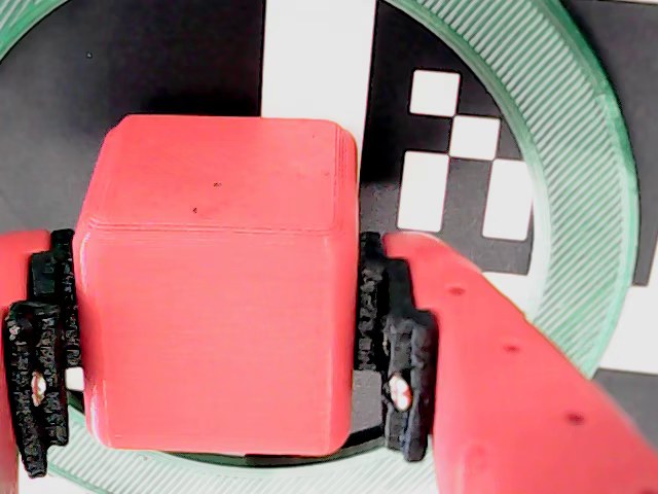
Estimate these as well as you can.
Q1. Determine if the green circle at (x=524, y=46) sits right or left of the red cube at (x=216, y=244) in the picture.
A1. Right

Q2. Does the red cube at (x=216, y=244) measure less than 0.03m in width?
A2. No

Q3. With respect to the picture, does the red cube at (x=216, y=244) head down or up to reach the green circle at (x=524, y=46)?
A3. Up

